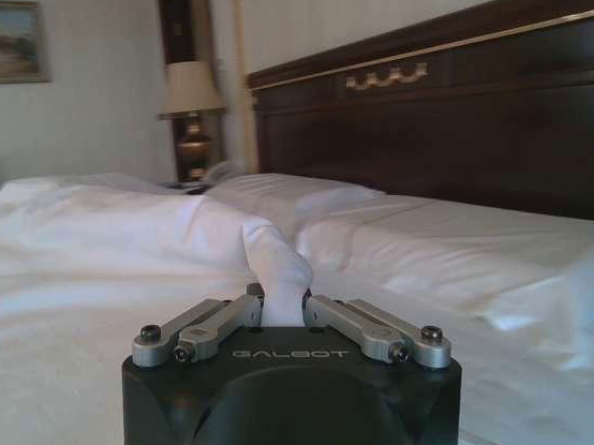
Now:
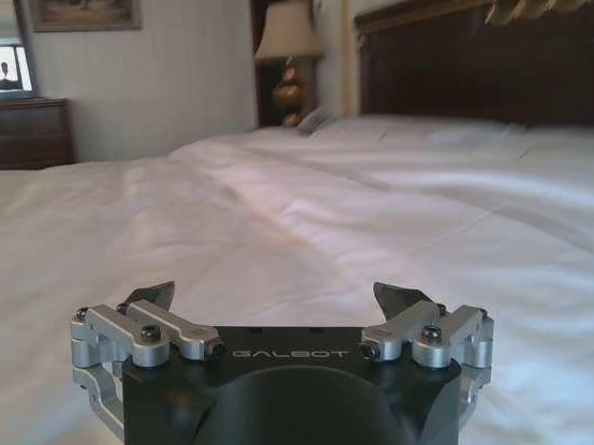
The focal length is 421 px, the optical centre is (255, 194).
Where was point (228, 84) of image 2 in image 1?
[145, 133]
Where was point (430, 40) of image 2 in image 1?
[308, 101]
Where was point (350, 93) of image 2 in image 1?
[250, 146]
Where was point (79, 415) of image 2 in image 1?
out of view
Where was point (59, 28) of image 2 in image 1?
out of view
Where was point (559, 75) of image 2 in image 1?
[406, 139]
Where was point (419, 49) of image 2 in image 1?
[301, 109]
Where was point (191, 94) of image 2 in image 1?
[105, 145]
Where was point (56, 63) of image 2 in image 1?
out of view
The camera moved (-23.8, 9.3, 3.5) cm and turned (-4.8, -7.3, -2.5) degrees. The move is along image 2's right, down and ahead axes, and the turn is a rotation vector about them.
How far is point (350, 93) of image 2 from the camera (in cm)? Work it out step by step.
In image 1: (250, 146)
Lens distortion: small
With the camera's turn undone = (250, 146) rotated by (4.8, 7.3, 2.5) degrees = (307, 110)
Parallax in x = 307 - 350 = -43 px
Pixels from centre = 307 - 255 = 52 px
Depth = (focal length · move right - pixels from centre · move ahead) / parallax = (421 · (-23.8) - 52 · 3.5) / (-43) = (-10019.8 - 182) / (-43) = -10201.8 / (-43) = 237.3 cm
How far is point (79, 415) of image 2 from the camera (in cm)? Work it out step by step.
In image 1: out of view, so can't triangulate
Depth by eye ≈ 34.2 cm
